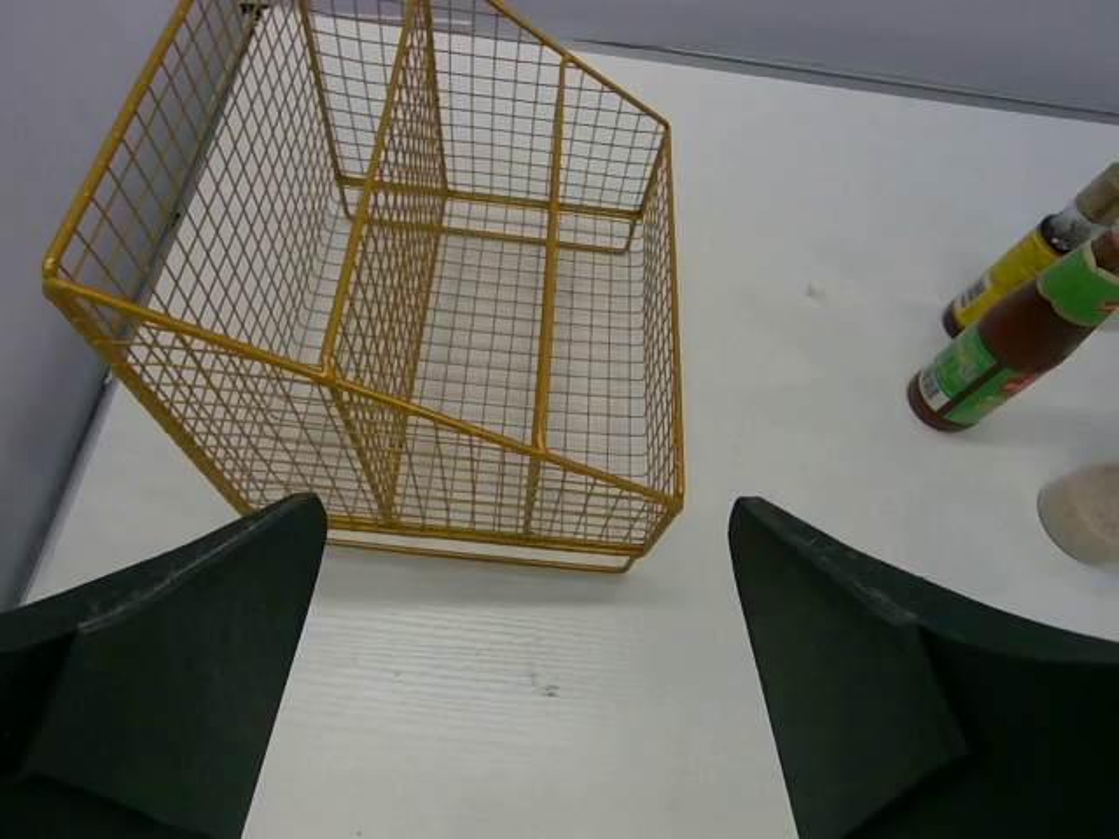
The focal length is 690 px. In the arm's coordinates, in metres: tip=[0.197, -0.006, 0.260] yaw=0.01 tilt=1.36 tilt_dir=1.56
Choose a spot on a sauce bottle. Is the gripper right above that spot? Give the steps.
Sauce bottle: pixel (1032, 331)
Spot straight below the gripper: (492, 674)
Error right in the picture ≈ 0.300 m
Error up in the picture ≈ 0.178 m
Picture right, in the arm's axes = (cos(yaw), sin(yaw)) = (cos(0.01), sin(0.01)) = (1.000, 0.010)
Picture up, in the arm's axes = (-sin(yaw), cos(yaw)) = (-0.010, 1.000)
Move = error right × picture right + error up × picture up = 0.300 × (1.000, 0.010) + 0.178 × (-0.010, 1.000) = (0.298, 0.181) m
New position = tip + move = (0.197, -0.006) + (0.298, 0.181) = (0.495, 0.175) m
Length of the move = √(0.298² + 0.181²) = 0.349 m
Lined up (within 0.02 m)? 0.349 ≥ 0.02, so no
